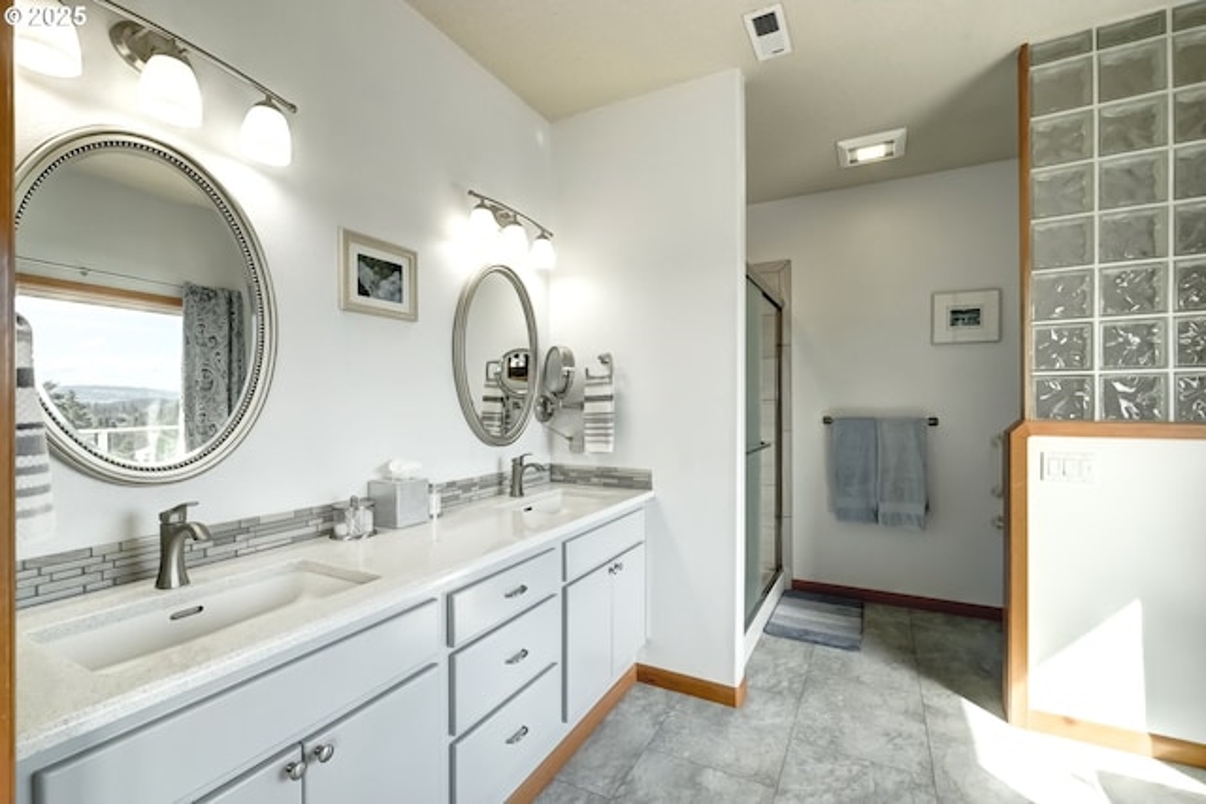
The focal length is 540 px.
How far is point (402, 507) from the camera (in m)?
1.674
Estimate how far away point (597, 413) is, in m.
2.389
